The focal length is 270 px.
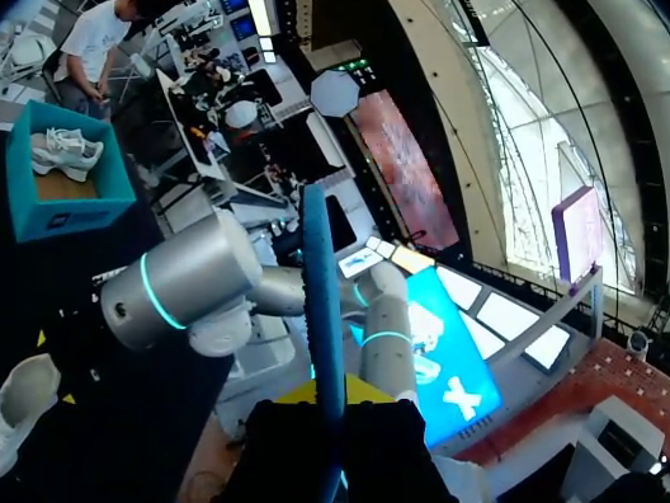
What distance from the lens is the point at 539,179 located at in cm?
414.4

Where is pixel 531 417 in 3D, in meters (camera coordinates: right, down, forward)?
(1.702, 1.390, 1.516)

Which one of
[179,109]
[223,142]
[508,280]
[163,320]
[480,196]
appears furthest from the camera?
[480,196]

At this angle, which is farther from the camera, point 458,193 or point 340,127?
point 340,127

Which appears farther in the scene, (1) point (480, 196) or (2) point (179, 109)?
(1) point (480, 196)

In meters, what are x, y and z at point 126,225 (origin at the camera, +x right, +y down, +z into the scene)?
(-0.687, -0.101, 0.688)

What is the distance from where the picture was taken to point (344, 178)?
7.129 m

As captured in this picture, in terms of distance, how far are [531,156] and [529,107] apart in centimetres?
105.1

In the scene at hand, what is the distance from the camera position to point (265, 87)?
5.987m

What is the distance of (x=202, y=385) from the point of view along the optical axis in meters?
0.699

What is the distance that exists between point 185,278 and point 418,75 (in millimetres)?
6599

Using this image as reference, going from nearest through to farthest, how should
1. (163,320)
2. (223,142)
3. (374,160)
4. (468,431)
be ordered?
1. (163,320)
2. (468,431)
3. (223,142)
4. (374,160)

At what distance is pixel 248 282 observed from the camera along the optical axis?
10.17 inches

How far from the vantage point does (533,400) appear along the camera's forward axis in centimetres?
166.1

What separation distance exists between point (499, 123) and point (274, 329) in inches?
233.30

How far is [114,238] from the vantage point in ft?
2.000

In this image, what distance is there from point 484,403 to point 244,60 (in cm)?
826.5

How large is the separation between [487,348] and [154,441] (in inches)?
125.72

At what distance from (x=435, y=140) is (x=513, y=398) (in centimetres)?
578.4

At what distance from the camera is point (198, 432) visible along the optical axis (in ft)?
1.800

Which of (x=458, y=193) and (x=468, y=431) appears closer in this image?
(x=468, y=431)

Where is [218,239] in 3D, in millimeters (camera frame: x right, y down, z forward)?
(-110, -13, 239)

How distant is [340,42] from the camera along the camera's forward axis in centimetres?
577.5
